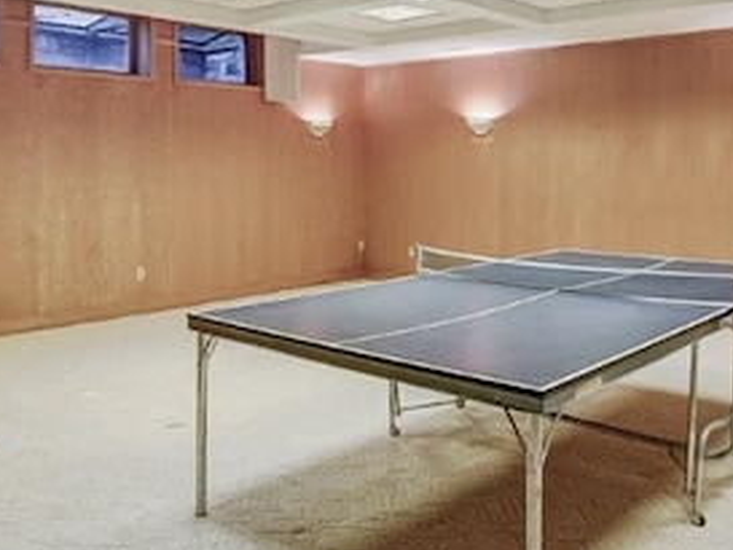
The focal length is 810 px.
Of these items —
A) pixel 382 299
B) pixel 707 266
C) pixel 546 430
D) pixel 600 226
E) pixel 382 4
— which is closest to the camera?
pixel 546 430

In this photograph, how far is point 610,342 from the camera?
272 centimetres

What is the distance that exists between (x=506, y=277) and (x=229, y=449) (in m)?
1.69

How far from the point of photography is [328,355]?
110 inches

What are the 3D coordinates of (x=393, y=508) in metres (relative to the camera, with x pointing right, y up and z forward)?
(0.13, -0.93, 3.37)

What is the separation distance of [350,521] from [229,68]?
611 centimetres

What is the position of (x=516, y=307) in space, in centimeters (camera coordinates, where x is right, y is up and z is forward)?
(67, -13, 353)

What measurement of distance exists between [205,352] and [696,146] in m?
5.18

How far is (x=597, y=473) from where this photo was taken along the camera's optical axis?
11.9ft

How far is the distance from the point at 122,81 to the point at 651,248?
5.05 metres

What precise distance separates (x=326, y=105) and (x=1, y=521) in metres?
6.51

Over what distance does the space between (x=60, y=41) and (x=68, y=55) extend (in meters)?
0.13

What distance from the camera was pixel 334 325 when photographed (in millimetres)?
3129

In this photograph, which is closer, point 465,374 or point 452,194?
point 465,374

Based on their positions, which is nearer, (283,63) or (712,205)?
(712,205)

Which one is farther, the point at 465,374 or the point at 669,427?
the point at 669,427

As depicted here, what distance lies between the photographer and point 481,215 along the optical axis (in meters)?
8.65

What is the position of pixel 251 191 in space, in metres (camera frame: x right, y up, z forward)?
(-1.18, 0.90, 8.57)

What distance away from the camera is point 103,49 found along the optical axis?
7385mm

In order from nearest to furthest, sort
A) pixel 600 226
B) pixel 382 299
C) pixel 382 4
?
pixel 382 299 → pixel 382 4 → pixel 600 226

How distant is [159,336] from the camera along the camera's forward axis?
22.1 feet

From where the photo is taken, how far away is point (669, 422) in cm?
428

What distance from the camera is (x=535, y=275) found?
4.54 meters
